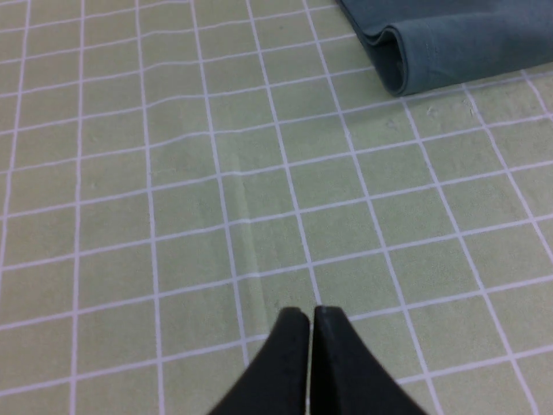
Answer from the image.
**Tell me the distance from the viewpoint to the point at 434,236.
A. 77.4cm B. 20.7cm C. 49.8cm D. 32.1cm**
D

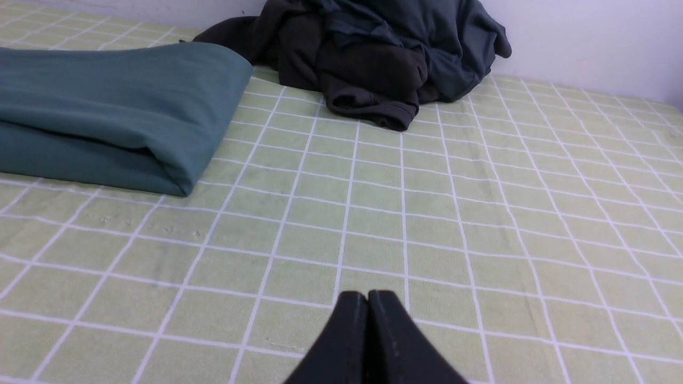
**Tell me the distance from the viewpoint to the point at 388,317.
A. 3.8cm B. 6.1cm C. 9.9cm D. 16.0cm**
C

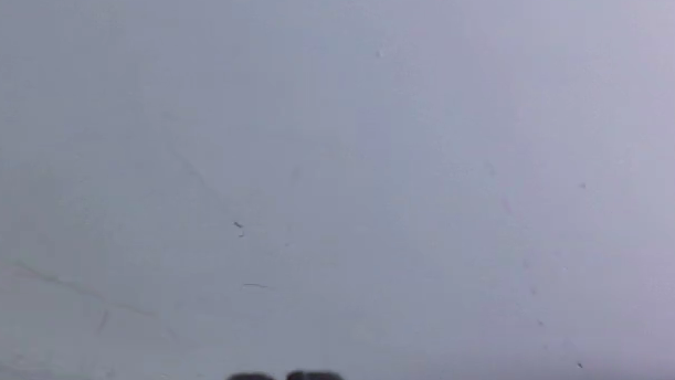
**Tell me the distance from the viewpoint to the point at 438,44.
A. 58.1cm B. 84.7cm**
A

